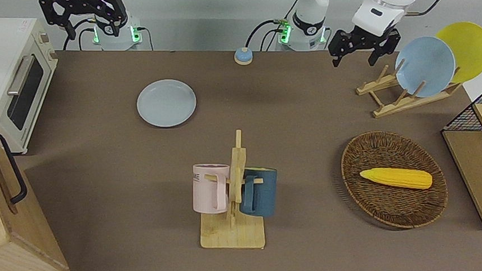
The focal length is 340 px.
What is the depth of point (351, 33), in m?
0.769
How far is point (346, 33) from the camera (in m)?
0.765
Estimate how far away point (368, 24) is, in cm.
66.0
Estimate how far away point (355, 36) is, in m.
0.760
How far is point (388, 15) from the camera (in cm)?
65.5
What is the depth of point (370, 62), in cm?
84.9
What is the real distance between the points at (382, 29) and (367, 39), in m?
0.122
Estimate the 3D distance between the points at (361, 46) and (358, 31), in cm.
4.4
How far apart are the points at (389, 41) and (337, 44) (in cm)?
13.0
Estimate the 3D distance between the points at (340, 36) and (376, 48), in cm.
9.8
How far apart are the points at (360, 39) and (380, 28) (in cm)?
11.7
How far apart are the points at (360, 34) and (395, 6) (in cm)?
10.7
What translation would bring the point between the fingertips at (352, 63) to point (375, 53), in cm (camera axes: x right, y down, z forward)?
4.4, -1.9, -2.4
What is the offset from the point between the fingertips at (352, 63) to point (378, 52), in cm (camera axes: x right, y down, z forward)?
4.3, -2.0, -4.5
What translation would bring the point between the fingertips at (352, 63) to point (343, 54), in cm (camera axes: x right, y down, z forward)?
-4.3, -1.4, -5.1
